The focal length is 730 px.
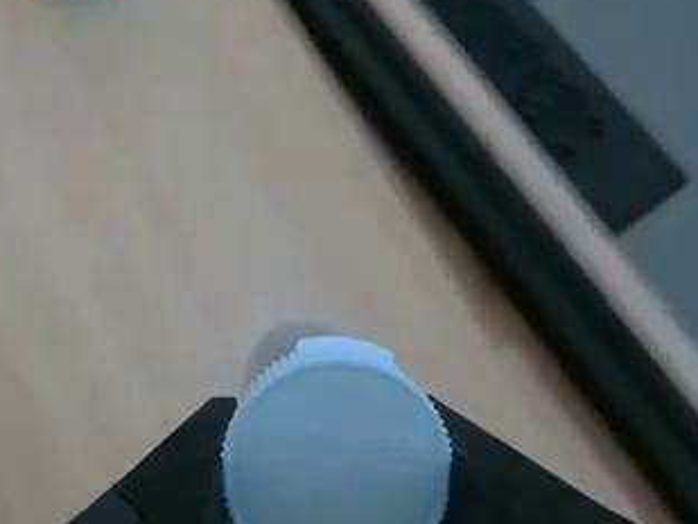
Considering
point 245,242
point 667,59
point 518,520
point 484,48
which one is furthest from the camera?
point 667,59

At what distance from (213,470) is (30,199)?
136 mm

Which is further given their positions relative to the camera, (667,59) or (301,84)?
(667,59)

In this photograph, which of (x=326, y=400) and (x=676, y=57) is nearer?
(x=326, y=400)

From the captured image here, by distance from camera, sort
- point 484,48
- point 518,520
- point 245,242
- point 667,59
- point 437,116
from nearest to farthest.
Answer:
point 518,520
point 245,242
point 437,116
point 484,48
point 667,59

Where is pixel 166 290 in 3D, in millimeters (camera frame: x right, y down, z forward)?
(-48, 7, 189)

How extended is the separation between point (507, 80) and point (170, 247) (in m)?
0.83

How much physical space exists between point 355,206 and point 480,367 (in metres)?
0.05

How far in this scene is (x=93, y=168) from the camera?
19.5 cm

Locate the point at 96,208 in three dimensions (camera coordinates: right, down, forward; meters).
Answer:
(-0.068, -0.014, 0.192)

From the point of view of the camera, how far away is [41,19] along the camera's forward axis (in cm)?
20.5

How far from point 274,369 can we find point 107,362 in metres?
0.11

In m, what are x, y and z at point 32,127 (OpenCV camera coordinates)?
(-0.087, -0.037, 0.195)

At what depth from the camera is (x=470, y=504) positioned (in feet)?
0.25

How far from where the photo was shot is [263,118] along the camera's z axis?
20.6cm

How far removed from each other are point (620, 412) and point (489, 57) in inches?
32.08

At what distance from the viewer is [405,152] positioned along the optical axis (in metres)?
0.21

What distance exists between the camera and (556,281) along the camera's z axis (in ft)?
0.68

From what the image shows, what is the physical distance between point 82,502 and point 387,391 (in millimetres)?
119

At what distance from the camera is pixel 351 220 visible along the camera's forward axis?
0.662ft

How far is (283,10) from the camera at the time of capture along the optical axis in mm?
217

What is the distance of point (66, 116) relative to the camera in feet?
0.65

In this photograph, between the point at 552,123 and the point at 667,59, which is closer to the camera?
the point at 552,123
